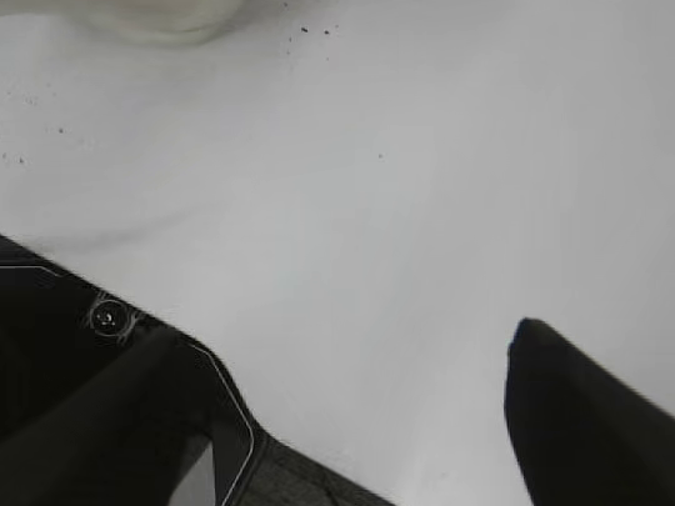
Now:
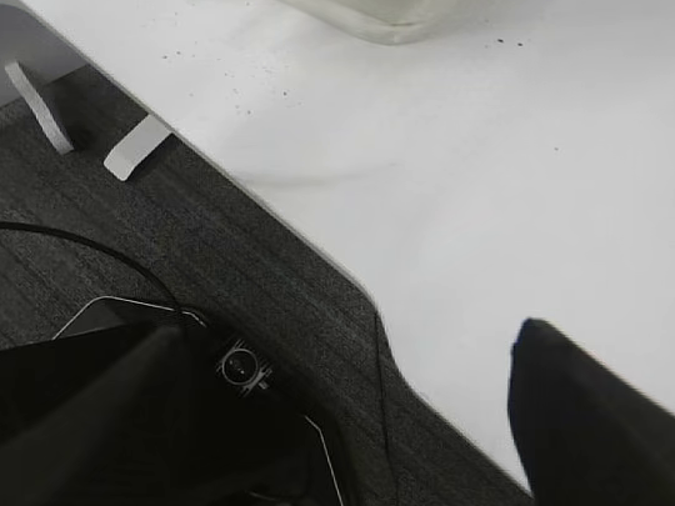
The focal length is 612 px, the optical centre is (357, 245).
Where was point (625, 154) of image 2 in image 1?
[451, 155]
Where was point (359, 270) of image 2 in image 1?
[197, 331]
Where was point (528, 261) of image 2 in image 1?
[370, 289]
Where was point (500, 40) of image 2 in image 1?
[304, 30]
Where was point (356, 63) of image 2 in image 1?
[141, 78]
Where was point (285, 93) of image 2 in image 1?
[61, 129]
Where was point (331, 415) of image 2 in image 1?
hidden
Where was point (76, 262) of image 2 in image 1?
out of view
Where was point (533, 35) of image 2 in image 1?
[339, 20]
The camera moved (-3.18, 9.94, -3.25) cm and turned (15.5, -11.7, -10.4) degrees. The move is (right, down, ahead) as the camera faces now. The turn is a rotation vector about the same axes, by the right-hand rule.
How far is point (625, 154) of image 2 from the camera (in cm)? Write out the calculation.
In image 1: (451, 155)
Lens distortion: small
With the camera's turn undone = (451, 155) rotated by (-15.5, 11.7, 10.4) degrees = (586, 352)
Shift in y = 352 - 154 = 198 px
Pixels from centre = 352 - 245 = 107 px
Depth = (focal length * move down - pixels from centre * move ahead) / shift = (612 * 9.94 - 107 * (-3.25)) / 198 = (6083.28 - (-347.75)) / 198 = 6431.03 / 198 = 32.5 cm
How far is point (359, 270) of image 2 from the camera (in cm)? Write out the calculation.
In image 1: (197, 331)
Lens distortion: small
With the camera's turn undone = (197, 331) rotated by (-15.5, 11.7, 10.4) degrees = (290, 483)
Shift in y = 483 - 270 = 213 px
Pixels from centre = 483 - 245 = 238 px
Depth = (focal length * move down - pixels from centre * move ahead) / shift = (612 * 9.94 - 238 * (-3.25)) / 213 = (6083.28 - (-773.5)) / 213 = 6856.78 / 213 = 32.2 cm
